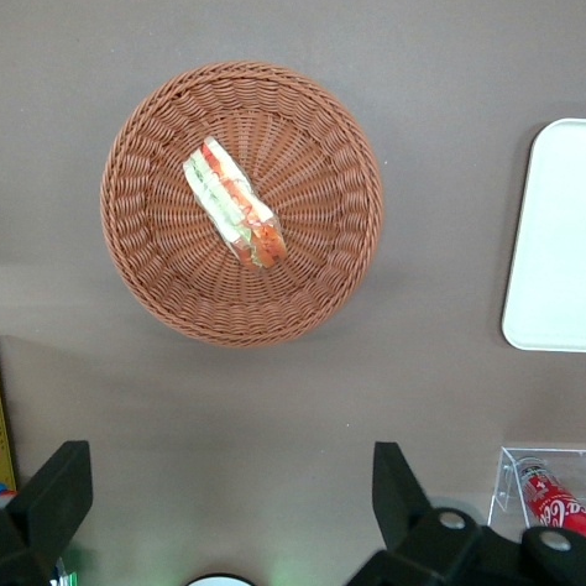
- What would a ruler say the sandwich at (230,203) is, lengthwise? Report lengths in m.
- around 0.145m
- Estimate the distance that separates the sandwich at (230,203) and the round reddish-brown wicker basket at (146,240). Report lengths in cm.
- Around 14.4cm.
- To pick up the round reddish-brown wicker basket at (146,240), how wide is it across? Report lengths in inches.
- Maybe 11.5in.
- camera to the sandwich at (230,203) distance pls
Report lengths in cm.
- The depth is 44.5cm.
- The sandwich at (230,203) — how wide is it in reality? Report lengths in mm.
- Around 47mm across.
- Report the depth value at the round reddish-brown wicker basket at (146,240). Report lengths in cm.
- Close to 54.2cm.
